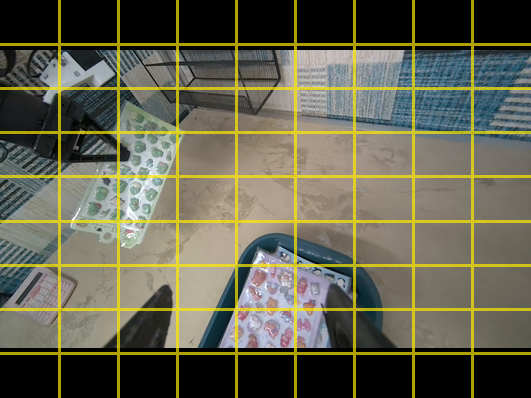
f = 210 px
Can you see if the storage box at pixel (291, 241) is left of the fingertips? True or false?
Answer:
False
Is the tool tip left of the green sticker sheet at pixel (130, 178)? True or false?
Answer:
False
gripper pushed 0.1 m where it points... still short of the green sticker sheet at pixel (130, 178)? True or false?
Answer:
True
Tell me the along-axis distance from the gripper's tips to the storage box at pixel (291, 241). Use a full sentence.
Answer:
In the gripper's forward direction, the gap from the tips to the storage box at pixel (291, 241) measures 0.155 m.
